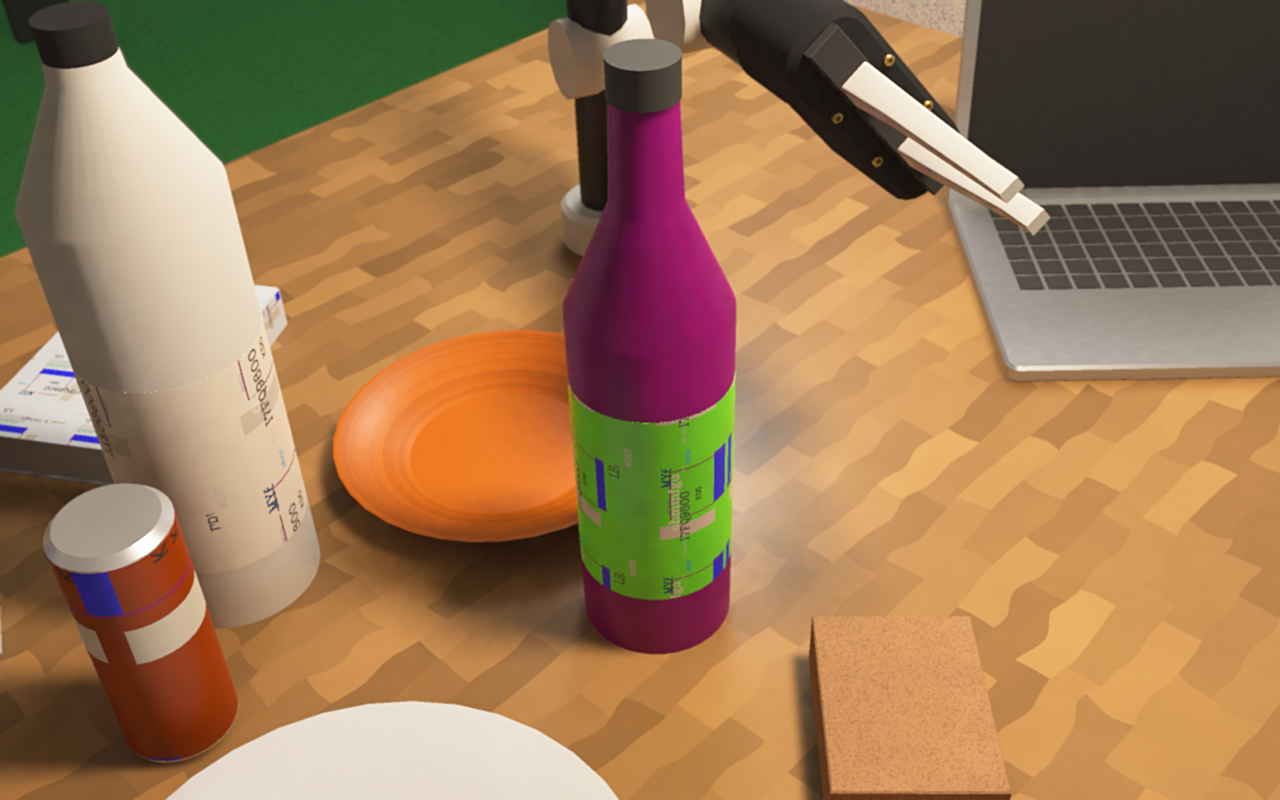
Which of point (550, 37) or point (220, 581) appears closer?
point (220, 581)

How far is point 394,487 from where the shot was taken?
74.5cm

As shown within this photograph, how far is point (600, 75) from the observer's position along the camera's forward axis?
86.0 cm

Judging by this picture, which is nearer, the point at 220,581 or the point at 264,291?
the point at 220,581

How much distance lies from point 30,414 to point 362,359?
0.201m

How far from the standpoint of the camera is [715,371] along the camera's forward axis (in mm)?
561

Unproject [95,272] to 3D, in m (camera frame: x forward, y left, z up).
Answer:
(0.542, 0.226, 0.053)

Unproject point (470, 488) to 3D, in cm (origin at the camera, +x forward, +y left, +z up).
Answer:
(75.2, 9.7, -5.1)

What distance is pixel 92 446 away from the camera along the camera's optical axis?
751 mm

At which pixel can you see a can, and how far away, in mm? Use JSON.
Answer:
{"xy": [143, 619], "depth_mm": 552}

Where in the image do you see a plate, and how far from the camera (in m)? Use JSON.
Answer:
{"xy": [465, 439], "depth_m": 0.786}

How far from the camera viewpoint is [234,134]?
2.764 metres

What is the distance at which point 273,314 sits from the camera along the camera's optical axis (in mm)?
873

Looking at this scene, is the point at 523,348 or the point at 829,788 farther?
the point at 523,348

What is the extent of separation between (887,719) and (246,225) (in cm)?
64.8

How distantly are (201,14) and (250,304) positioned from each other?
2992 millimetres

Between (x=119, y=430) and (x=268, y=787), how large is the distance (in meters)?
0.176

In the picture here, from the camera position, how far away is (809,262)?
93.8 cm

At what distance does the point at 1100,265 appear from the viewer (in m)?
0.901
